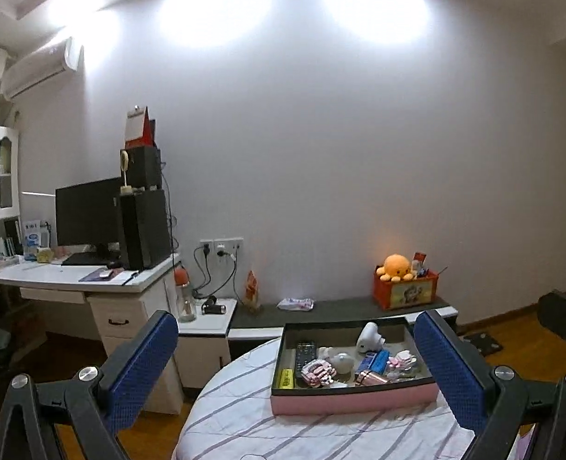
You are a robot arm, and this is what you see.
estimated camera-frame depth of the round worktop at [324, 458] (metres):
0.3
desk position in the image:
[68, 277]
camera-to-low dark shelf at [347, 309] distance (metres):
1.4
